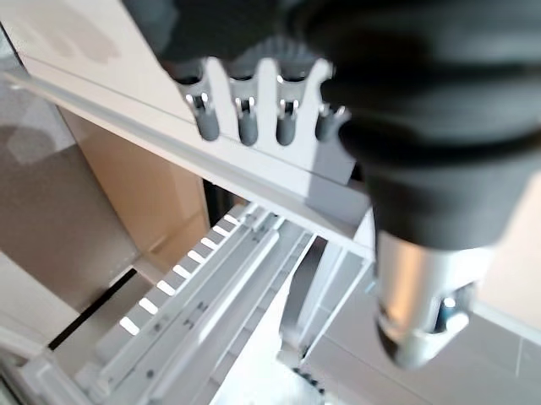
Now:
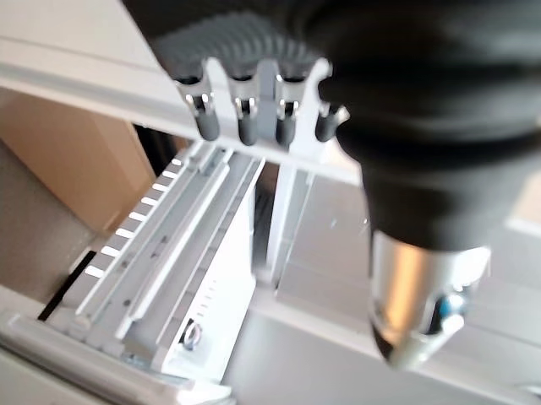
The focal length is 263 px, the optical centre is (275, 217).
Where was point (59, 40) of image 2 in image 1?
[155, 103]
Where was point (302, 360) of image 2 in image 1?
out of view
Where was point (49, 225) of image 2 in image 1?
[104, 240]
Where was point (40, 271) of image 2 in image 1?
[85, 281]
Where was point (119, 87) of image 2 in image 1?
[196, 150]
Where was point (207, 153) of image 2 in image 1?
[261, 215]
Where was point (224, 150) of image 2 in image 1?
[276, 216]
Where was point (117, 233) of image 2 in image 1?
[159, 286]
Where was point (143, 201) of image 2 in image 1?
[190, 255]
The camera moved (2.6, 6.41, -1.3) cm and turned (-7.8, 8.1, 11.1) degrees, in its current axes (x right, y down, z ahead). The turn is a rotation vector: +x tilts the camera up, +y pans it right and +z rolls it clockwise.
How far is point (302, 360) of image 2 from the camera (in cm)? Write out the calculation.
Match in image 1: out of view, so can't triangulate
Depth by eye ≈ 93.9 cm
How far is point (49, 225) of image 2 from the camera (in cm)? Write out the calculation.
Match in image 1: (104, 240)
Lens distortion: small
With the camera's turn undone = (104, 240) rotated by (7.8, -8.1, -11.1) degrees = (53, 244)
Shift in y = 244 − 225 = 19 px
Pixels from centre = 244 − 217 = 27 px
Depth = (focal length × move down − pixels from centre × move ahead) / shift = (263 × 6.41 − 27 × (-1.3)) / 19 = (1685.83 − (-35.1)) / 19 = 1720.93 / 19 = 90.6 cm
